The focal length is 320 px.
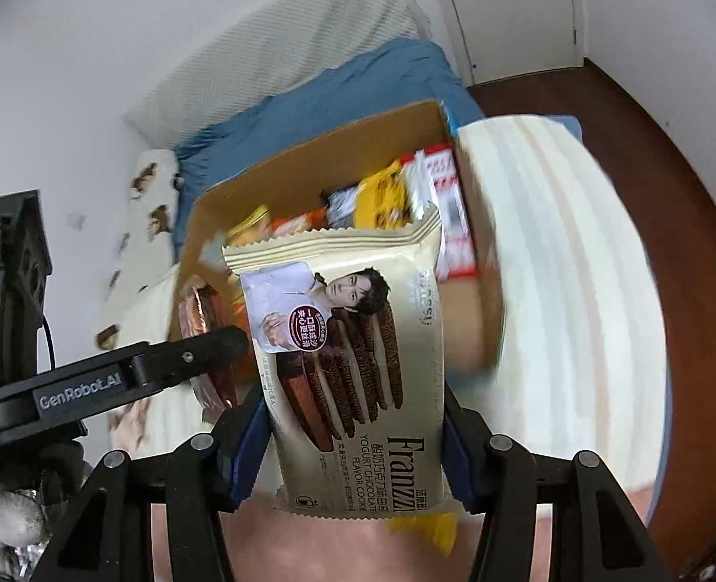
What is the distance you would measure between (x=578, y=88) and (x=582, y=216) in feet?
5.887

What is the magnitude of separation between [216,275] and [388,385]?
13.87 inches

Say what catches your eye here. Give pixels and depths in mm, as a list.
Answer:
- cream cookie pack [348,361]: 98 mm

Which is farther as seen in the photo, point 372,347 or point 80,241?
point 80,241

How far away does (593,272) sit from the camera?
0.755 ft

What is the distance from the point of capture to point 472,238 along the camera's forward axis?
10.80 inches

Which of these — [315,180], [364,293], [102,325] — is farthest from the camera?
[102,325]

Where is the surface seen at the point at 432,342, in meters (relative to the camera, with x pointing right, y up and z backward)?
(0.023, -0.016, -0.095)

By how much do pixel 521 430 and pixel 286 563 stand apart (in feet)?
1.034

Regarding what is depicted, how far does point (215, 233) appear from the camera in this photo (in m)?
0.392

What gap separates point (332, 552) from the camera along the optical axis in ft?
0.850

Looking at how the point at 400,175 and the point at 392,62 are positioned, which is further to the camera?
the point at 392,62

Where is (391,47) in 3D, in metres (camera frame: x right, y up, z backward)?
(0.156, 1.061, -1.070)

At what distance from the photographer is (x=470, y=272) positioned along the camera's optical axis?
27.9 cm

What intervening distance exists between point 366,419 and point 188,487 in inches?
2.37

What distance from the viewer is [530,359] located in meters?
0.242

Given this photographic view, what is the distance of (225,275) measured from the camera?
0.399 meters

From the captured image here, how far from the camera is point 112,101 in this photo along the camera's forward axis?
3.503 ft
